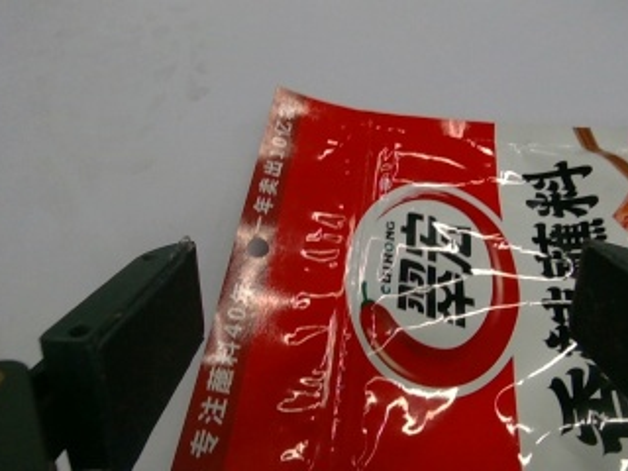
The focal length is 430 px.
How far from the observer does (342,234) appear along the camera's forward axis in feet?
0.546

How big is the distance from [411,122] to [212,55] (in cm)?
13.3

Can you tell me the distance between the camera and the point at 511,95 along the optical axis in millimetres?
216

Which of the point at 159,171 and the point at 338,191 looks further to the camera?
the point at 159,171

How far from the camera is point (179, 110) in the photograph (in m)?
0.231

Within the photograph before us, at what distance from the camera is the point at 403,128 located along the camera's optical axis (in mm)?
192

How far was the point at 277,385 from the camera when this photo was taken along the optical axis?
0.459 feet

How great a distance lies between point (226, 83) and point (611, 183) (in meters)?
0.196

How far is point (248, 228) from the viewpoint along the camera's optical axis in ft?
0.543

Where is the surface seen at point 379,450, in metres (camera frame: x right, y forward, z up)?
(0.020, 0.128, -0.066)

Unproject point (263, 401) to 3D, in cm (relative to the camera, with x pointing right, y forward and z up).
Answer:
(-1.6, 13.7, -5.3)

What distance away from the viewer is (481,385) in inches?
5.33

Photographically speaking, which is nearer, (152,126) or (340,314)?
(340,314)

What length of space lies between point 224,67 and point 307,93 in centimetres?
5.5

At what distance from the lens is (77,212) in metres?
0.199

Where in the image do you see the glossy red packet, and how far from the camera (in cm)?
(434, 295), 15.3 cm

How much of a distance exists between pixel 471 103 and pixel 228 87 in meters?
0.132

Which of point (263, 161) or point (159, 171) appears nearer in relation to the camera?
point (263, 161)
